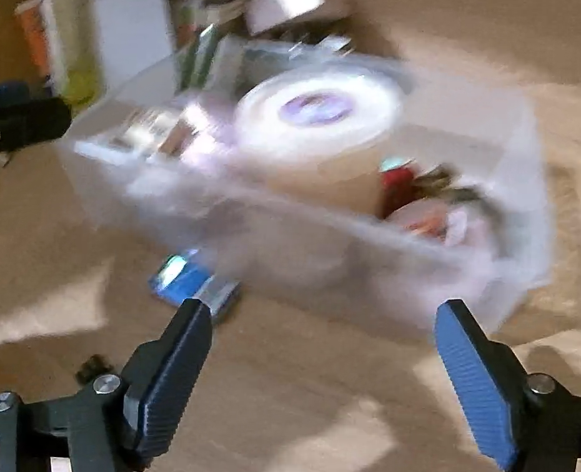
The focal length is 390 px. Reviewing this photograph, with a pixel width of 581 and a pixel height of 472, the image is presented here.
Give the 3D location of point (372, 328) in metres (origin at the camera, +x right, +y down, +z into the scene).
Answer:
(0.041, 0.047, 0.188)

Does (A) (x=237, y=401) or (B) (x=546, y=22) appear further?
(B) (x=546, y=22)

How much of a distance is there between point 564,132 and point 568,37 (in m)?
0.10

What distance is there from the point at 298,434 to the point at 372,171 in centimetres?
11.6

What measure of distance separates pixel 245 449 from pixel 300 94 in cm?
15.7

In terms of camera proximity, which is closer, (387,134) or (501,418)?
(501,418)

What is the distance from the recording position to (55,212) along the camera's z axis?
0.26 metres

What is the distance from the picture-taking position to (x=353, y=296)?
173mm

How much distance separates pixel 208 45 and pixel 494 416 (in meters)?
0.26

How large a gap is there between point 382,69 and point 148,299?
0.21m

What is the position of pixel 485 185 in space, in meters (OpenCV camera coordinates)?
(0.145, -0.036, 0.260)

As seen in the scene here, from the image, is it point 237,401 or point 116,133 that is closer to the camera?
point 237,401

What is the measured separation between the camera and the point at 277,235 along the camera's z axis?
163 mm

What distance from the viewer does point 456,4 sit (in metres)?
0.28

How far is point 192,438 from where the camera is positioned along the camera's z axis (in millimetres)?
153

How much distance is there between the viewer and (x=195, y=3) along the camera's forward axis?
11.09 inches

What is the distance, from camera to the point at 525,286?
0.393ft

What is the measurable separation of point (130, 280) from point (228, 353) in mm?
79

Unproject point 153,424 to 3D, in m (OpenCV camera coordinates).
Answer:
(-0.029, 0.039, 0.069)

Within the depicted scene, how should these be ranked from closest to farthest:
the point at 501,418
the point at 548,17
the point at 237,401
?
1. the point at 501,418
2. the point at 237,401
3. the point at 548,17

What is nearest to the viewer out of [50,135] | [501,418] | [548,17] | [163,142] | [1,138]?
[501,418]

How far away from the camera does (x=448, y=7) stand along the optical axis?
0.29 m

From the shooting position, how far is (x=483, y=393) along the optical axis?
75mm
